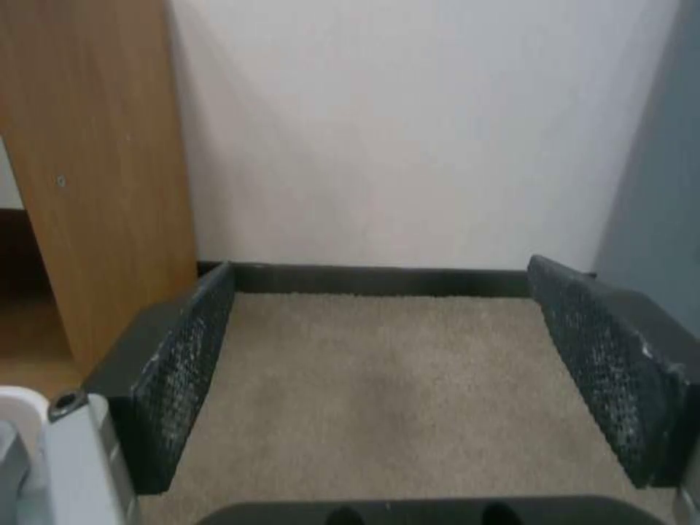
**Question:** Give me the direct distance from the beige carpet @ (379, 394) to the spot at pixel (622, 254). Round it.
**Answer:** 47 centimeters

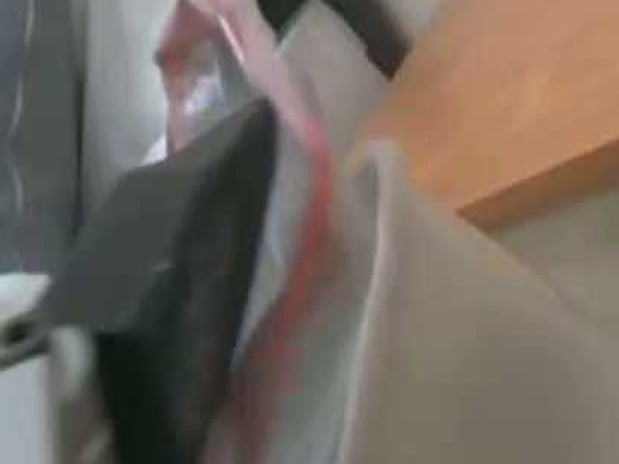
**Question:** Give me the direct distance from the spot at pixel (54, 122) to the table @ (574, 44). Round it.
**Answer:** 52 centimeters

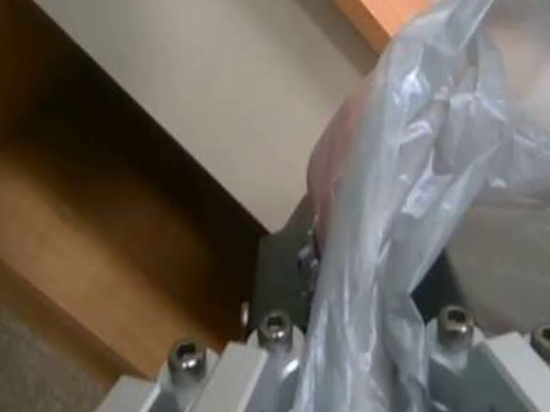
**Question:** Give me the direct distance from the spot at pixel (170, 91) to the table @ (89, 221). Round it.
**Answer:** 25 centimeters

